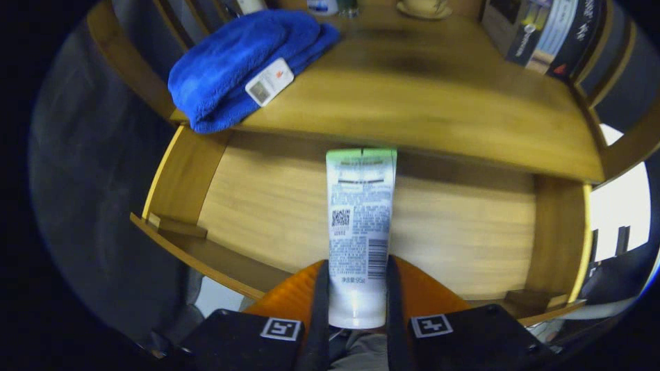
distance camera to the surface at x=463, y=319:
2.4 inches
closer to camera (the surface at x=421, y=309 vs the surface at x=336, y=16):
The surface at x=421, y=309
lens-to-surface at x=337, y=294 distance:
4.8 inches
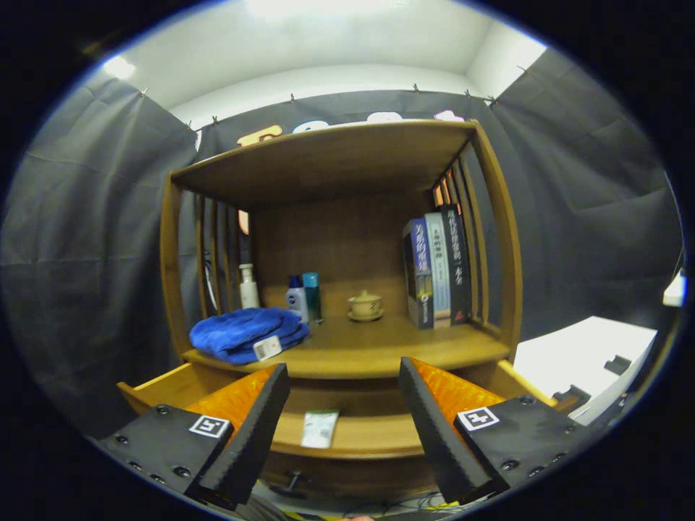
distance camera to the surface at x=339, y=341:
17.2 inches
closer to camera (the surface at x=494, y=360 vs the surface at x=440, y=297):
The surface at x=494, y=360
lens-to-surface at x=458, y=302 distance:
17.3 inches
